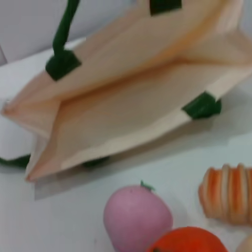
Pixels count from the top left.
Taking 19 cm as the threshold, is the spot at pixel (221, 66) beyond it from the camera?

Yep.

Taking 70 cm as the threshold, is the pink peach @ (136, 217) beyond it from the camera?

Nope.

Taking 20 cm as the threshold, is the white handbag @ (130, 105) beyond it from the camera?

Yep.

